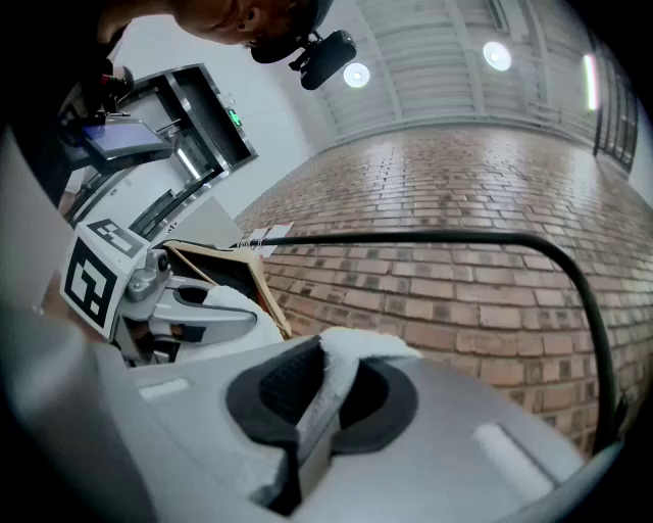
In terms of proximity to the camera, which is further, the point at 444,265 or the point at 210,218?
the point at 210,218

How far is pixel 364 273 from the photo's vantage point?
1.585ft

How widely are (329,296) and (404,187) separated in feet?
2.428

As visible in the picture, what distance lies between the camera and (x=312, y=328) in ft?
1.356

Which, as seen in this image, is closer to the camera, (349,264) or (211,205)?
(349,264)

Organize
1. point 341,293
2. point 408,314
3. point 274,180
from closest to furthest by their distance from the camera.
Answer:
point 408,314 < point 341,293 < point 274,180

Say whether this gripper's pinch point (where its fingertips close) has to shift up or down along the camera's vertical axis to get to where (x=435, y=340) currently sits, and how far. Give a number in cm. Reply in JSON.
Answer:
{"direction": "down", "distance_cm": 12.3}

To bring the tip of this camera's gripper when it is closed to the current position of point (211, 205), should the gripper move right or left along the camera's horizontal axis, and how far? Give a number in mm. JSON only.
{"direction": "left", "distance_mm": 873}

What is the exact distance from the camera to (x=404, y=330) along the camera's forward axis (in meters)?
0.317

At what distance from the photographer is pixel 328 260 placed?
588 mm

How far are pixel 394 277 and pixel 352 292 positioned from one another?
132 millimetres

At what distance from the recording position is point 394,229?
56.9 centimetres

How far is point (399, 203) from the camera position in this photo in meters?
0.678

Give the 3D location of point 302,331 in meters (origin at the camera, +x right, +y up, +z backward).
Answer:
(-0.072, -0.206, -0.417)

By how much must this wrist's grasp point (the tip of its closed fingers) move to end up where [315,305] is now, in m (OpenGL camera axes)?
(-0.029, -0.090, -0.359)

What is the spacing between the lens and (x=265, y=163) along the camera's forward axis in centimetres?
227.2

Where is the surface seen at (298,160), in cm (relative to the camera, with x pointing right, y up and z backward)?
(-58.7, 200.5, -278.0)

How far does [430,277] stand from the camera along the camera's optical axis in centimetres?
38.2

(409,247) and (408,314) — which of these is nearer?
(408,314)

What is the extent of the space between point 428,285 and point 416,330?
0.424 feet

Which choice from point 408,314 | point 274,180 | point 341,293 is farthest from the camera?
point 274,180

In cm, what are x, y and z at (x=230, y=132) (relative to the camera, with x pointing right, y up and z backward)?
(-153.9, 201.9, -177.4)

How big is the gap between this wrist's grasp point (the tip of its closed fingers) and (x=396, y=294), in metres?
0.345

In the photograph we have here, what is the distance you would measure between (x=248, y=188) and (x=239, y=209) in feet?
1.251

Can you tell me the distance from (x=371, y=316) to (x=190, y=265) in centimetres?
49.2

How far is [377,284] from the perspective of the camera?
0.436m

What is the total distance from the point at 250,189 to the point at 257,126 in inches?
49.07
